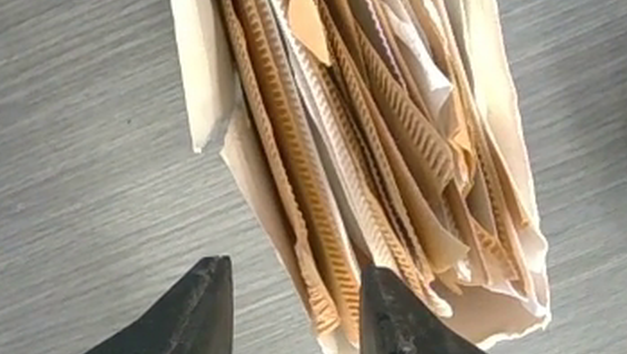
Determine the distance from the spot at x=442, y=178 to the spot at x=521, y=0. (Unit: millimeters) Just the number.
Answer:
164
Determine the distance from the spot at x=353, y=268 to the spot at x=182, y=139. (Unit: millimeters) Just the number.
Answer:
148
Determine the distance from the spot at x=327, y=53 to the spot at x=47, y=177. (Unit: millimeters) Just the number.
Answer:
182
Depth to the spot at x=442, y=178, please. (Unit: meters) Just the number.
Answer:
0.152
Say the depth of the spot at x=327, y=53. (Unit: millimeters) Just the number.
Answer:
150
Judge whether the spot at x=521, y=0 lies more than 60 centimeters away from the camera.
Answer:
no
